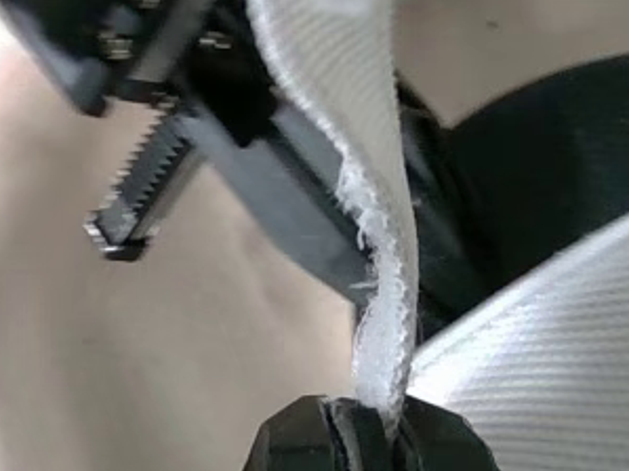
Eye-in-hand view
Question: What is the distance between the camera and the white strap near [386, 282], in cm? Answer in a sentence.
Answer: From the lens, the white strap near [386, 282] is about 10 centimeters away.

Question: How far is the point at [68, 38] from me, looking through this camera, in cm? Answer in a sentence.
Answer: The range from the camera to the point at [68, 38] is 13 centimeters.

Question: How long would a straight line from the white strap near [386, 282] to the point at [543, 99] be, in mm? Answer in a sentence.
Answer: Measured in 3D, the distance from the white strap near [386, 282] to the point at [543, 99] is 53 millimeters.

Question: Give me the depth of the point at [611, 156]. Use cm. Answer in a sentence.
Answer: The range from the camera to the point at [611, 156] is 13 centimeters.

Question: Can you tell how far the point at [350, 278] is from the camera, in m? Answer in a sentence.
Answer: The camera sees the point at [350, 278] at a depth of 0.13 meters.

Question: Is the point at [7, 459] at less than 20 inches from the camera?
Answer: Yes

